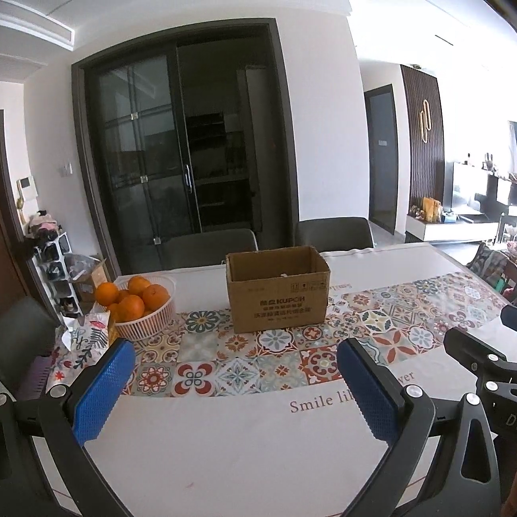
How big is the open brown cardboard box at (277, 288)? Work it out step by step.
Physical size ≈ 23.3 cm
Edge pixels: (228, 294), (329, 283)
Size in pixels = √((329 − 228)² + (294 − 283)²) = 102 px
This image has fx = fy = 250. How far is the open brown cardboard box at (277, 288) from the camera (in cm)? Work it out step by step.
Depth = focal length × physical size ÷ size in pixels = 250 × 23.3 ÷ 102 = 57.1 cm
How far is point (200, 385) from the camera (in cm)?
46.6
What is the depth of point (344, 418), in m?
0.349
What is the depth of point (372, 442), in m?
0.289
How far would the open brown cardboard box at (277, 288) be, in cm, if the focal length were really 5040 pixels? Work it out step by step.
Depth = focal length × physical size ÷ size in pixels = 5040 × 23.3 ÷ 102 = 1151.3 cm
